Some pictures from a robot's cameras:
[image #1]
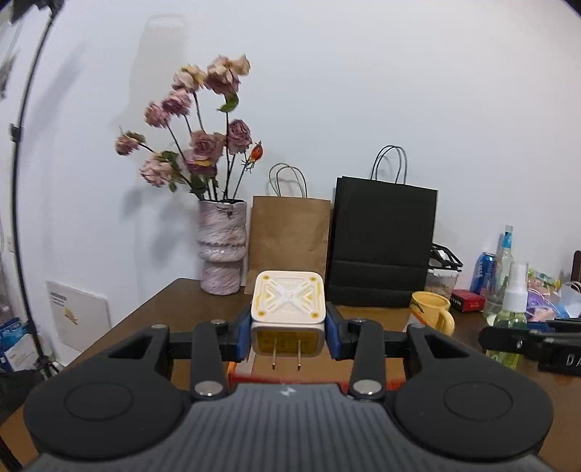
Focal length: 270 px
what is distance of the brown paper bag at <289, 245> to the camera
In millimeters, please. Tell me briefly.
Estimated at 682 mm.
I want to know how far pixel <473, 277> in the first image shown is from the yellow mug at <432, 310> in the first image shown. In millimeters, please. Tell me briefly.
Estimated: 365 mm.
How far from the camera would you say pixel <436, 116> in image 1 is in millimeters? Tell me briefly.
Looks like 647 mm.
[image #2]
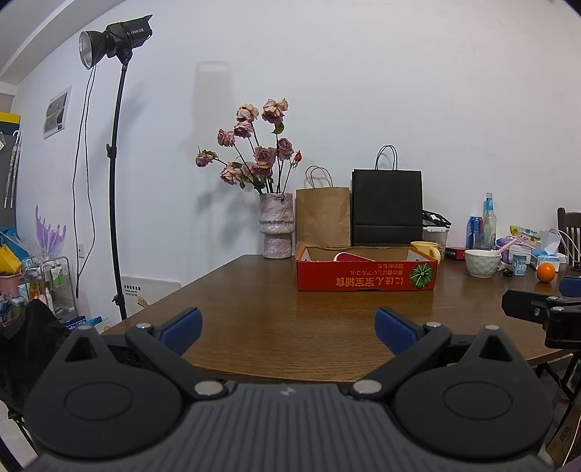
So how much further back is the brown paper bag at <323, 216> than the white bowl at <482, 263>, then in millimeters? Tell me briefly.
About 378 mm further away.
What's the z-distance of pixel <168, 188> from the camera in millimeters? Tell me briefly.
Estimated at 1159 mm.
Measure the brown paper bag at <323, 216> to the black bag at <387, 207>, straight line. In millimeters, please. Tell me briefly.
Roughly 234 mm.
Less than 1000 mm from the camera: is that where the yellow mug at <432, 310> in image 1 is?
Yes.
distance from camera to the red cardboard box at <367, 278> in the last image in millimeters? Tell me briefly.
575 mm, roughly.
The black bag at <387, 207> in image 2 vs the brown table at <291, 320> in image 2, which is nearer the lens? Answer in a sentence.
The brown table is closest.
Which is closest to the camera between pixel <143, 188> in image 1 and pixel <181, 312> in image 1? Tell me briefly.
Pixel <181, 312> in image 1, it seems.
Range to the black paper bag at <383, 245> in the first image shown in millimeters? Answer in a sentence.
The black paper bag at <383, 245> in the first image shown sits about 622 mm away.
